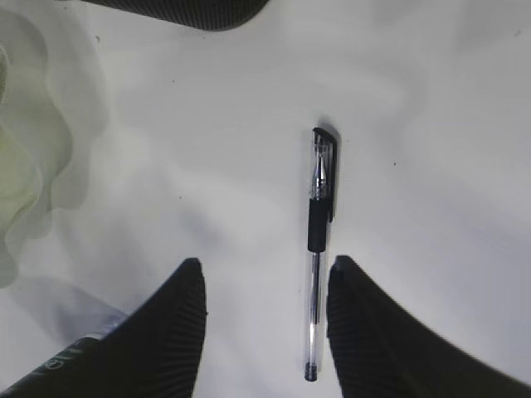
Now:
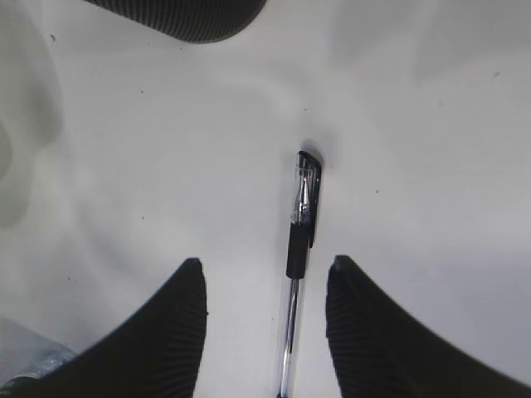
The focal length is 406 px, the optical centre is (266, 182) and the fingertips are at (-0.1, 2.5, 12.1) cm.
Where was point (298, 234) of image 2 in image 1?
[316, 209]
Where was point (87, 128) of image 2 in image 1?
[130, 118]
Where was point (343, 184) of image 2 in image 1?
[360, 159]
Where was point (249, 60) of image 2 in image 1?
[264, 43]
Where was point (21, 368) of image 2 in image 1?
[89, 330]
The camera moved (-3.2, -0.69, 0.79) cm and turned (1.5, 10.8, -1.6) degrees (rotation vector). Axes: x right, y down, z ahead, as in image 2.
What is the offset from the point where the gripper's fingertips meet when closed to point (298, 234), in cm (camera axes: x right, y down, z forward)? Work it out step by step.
Same point in image 1: (316, 209)
Lens distortion: small
With the camera's turn undone = (316, 209) rotated by (-1.5, -10.8, 1.6) degrees = (238, 220)
Disparity in x = 238 - 298 = -60 px
Pixels from centre = 238 - 266 = -28 px
Depth = (focal length * move right - pixels from centre * move ahead) / disparity = (406 * (-3.2) - (-28) * 0.79) / (-60) = (-1299.2 - (-22.12)) / (-60) = -1277.08 / (-60) = 21.3 cm
Right of the camera = (x - centre x) * depth / focal length = (298 - 266) * 21.3 / 406 = 1.7 cm
Down from the camera = (y - centre y) * depth / focal length = (234 - 182) * 21.3 / 406 = 2.7 cm
Offset = (right, down, depth) - fingertips = (1.7, 2.7, 21.3) - (-0.1, 2.5, 12.1) = (1.8, 0.2, 9.2) cm
Between the fingers? no
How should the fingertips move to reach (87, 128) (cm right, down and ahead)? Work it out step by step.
Same point in image 1: (130, 118)
Lens distortion: small
With the camera's turn undone = (130, 118) rotated by (-1.5, -10.8, 1.6) degrees = (41, 119)
Disparity in x = 41 - 87 = -46 px
Pixels from centre = 41 - 266 = -225 px
Depth = (focal length * move right - pixels from centre * move ahead) / disparity = (406 * (-3.2) - (-225) * 0.79) / (-46) = (-1299.2 - (-177.75)) / (-46) = -1121.45 / (-46) = 24.4 cm
Right of the camera = (x - centre x) * depth / focal length = (87 - 266) * 24.4 / 406 = -10.8 cm
Down from the camera = (y - centre y) * depth / focal length = (128 - 182) * 24.4 / 406 = -3.2 cm
Offset = (right, down, depth) - fingertips = (-10.8, -3.2, 24.4) - (-0.1, 2.5, 12.1) = (-10.7, -5.7, 12.3) cm
Between the fingers? no
